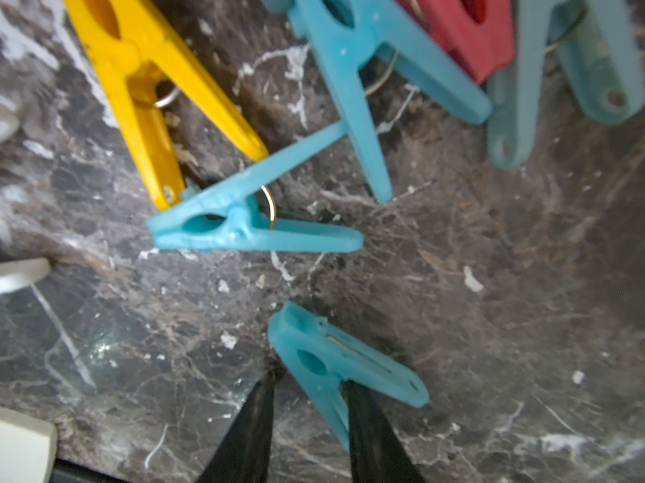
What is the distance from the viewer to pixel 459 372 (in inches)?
3.97

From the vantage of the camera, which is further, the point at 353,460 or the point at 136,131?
the point at 353,460

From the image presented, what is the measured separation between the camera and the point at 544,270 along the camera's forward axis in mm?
89

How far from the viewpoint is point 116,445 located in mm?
109

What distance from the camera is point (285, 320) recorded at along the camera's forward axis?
0.263 ft

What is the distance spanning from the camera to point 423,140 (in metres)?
0.075

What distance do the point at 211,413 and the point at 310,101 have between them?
110mm

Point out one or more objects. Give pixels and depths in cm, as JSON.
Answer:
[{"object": "teal clothespin", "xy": [343, 368], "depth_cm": 8.2}]

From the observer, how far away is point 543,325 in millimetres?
95

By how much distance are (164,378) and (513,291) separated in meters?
0.124

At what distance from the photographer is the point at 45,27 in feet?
0.207

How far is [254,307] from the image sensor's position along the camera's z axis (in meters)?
0.090

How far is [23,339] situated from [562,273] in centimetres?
18.2

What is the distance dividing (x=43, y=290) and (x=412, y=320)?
12.3 centimetres

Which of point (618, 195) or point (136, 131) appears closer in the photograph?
point (136, 131)

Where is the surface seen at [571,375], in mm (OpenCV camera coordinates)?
(89, 45, 103)

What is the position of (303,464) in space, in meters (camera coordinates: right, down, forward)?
(-0.008, 0.087, 0.115)

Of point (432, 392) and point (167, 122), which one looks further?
point (432, 392)
